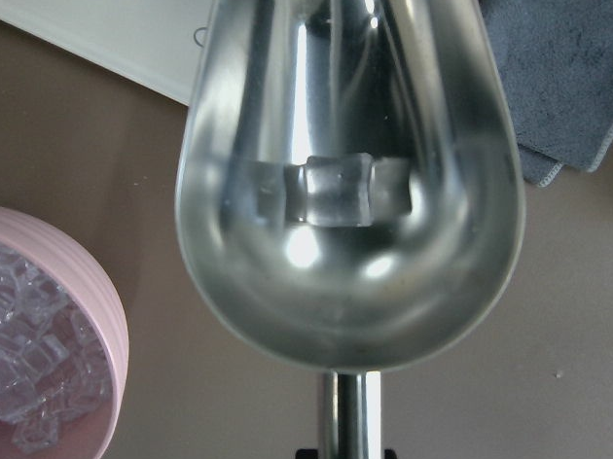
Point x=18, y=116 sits 295mm from the camera.
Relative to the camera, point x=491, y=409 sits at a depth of 379mm.
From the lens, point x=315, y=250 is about 136mm away.
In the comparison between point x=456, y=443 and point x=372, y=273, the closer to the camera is point x=372, y=273.
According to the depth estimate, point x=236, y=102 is 138mm from the camera.
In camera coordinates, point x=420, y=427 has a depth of 383mm.
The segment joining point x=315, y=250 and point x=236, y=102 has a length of 51mm.
